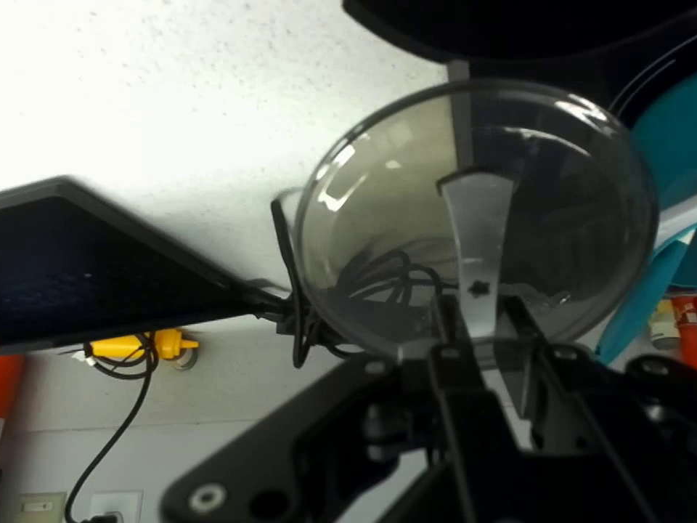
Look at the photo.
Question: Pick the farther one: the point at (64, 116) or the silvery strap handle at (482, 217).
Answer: the point at (64, 116)

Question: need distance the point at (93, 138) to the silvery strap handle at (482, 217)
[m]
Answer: 0.252 metres

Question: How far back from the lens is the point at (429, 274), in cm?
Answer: 18.4 centimetres

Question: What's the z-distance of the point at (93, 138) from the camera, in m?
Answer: 0.318 metres

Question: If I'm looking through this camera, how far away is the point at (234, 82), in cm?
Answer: 27.2 centimetres

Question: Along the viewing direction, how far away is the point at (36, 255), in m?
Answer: 0.407 metres

